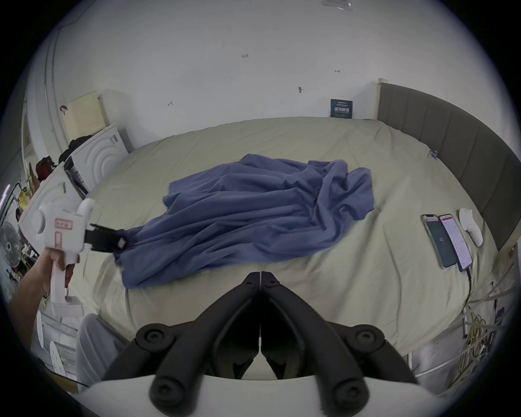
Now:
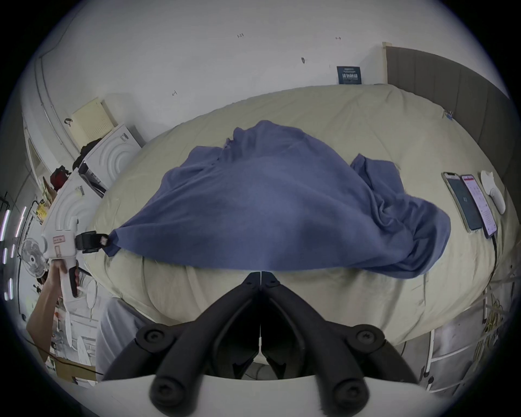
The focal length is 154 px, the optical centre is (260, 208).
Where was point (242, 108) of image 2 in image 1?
[235, 132]
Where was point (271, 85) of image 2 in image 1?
[265, 111]
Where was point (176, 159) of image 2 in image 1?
[165, 176]
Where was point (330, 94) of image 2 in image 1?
[322, 129]
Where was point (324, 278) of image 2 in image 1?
hidden
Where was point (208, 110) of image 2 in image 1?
[200, 127]
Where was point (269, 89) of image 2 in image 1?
[262, 115]
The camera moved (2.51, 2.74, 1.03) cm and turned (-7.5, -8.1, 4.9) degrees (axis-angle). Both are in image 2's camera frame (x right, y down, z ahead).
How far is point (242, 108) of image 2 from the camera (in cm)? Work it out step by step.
Match in image 1: (235, 132)
Lens distortion: too large to triangulate
Depth ≈ 66.7 cm
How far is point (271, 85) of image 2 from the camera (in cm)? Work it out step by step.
Match in image 1: (265, 111)
Lens distortion: too large to triangulate
Depth ≈ 84.7 cm
